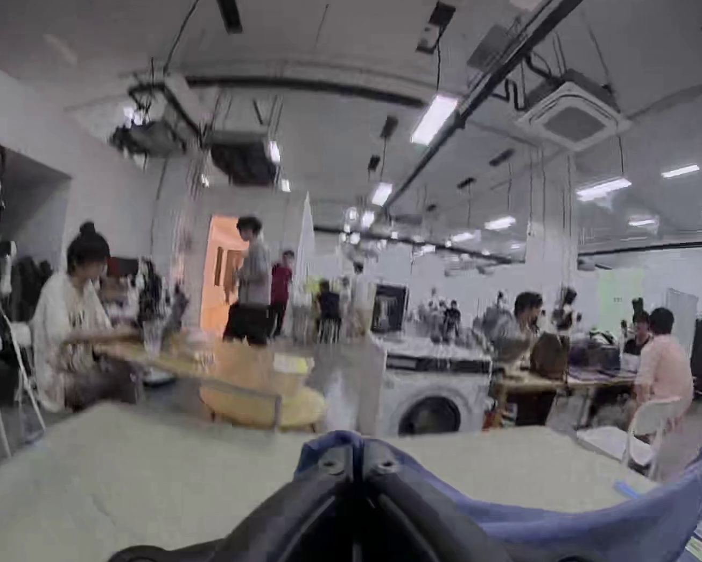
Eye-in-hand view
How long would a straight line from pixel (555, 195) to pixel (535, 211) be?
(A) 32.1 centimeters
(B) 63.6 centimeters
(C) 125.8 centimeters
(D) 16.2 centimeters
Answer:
B
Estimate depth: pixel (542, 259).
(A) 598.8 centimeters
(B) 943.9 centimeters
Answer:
A
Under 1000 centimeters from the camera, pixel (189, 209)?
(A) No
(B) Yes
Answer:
B
